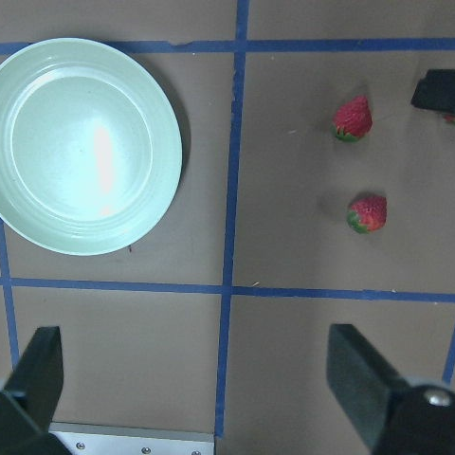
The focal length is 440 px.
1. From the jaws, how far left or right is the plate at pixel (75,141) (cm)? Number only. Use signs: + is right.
-10.0
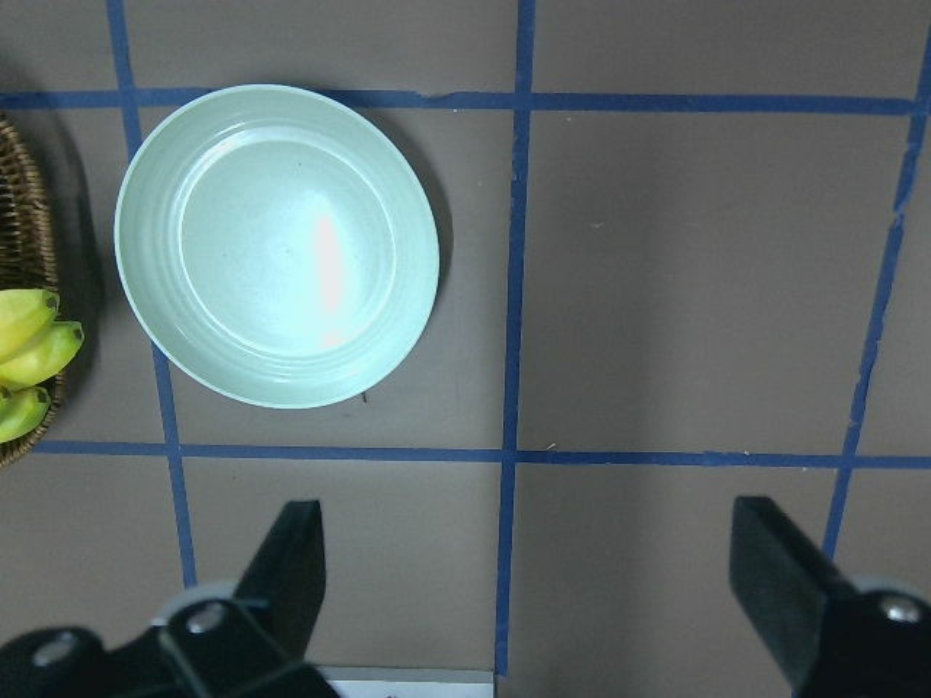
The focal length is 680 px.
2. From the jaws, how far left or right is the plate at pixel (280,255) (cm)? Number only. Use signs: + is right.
-14.2
